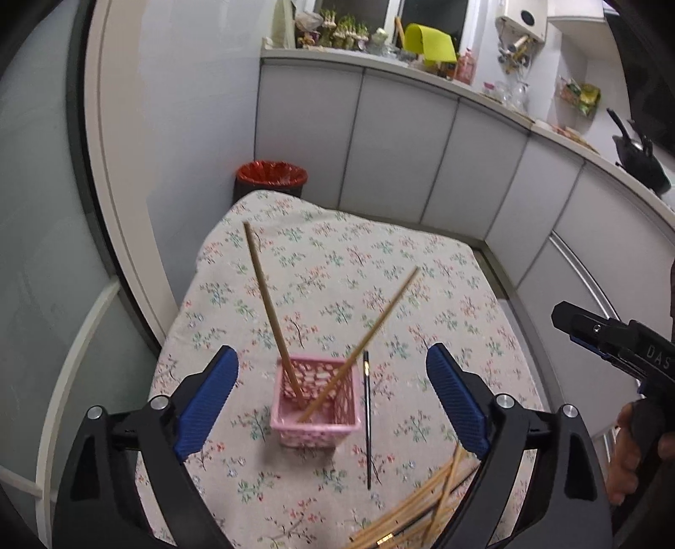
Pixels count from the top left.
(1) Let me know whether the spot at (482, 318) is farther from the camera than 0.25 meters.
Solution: Yes
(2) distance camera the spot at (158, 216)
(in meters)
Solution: It's 0.441 meters away.
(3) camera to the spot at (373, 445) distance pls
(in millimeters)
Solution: Looks like 263 millimeters.
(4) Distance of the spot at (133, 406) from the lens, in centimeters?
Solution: Its depth is about 24.5 centimeters.
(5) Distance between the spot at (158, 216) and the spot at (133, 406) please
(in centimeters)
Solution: The distance is about 37.1 centimeters.
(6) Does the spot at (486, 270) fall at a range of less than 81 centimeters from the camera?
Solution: No
